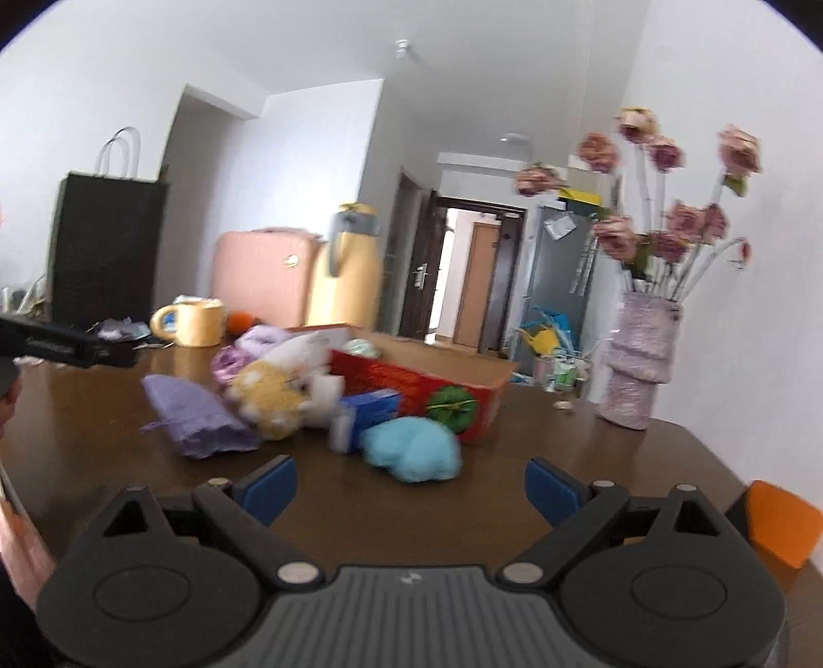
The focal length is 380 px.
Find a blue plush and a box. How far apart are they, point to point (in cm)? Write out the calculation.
Blue plush: pixel (415, 448), depth: about 33.4 cm
Box: pixel (455, 388), depth: about 42.8 cm
Gap across the image: about 6.7 cm
Depth gap = 42.8 - 33.4 = 9.4 cm
Total distance = sqrt(gap across the image^2 + depth gap^2) = sqrt(6.7^2 + 9.4^2) = 11.5 cm
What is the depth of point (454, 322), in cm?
527.0
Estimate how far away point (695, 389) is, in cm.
69.9
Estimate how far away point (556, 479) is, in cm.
11.8
